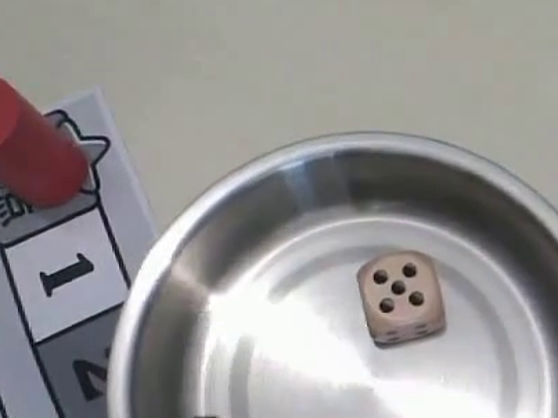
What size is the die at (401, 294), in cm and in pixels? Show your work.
Real span: about 3.5 cm
Opposite edges: (393, 254), (410, 339)
Span in the image = sqrt((410 - 393)^2 + (339 - 254)^2) = 87 px
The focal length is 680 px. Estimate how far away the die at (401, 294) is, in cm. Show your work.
Distance from the camera = focal length * real span / span in the image = 680 * 3.5 / 87 = 27.4 cm
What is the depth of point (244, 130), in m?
0.310
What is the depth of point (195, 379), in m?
0.273
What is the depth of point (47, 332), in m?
0.292
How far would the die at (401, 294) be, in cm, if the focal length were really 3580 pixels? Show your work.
Distance from the camera = focal length * real span / span in the image = 3580 * 3.5 / 87 = 144.0 cm
